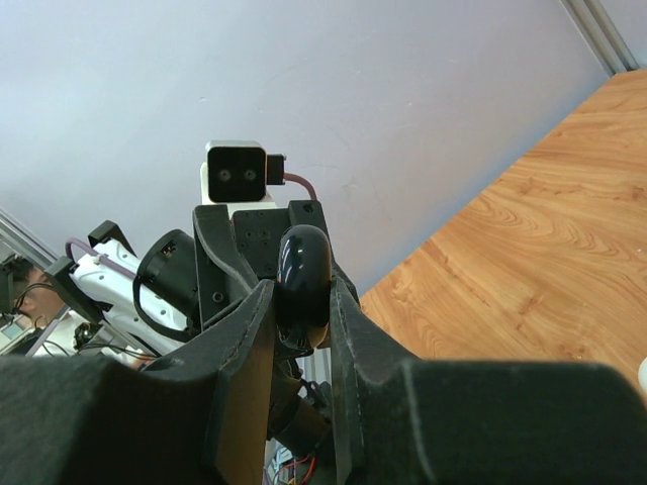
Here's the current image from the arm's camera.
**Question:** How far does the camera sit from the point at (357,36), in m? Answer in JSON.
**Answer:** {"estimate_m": 0.68}

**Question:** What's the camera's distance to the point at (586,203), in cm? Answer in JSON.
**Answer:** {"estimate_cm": 51}

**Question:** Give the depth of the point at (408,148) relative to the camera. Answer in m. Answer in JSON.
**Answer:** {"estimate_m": 0.74}

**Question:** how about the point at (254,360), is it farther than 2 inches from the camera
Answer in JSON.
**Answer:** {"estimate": true}

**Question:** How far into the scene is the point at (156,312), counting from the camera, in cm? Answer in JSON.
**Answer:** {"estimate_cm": 39}

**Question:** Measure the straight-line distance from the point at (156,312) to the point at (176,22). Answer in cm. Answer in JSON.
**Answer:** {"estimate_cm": 52}

